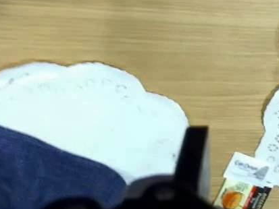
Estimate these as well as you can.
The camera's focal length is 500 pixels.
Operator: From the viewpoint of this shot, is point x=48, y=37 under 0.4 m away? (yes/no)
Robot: No
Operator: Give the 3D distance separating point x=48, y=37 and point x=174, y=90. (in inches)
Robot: 5.6 in
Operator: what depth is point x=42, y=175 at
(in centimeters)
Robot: 59.9 cm
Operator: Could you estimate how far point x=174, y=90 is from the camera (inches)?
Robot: 22.0 in
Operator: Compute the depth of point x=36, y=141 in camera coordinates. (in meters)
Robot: 0.585 m
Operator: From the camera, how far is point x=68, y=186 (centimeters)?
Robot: 60.6 cm
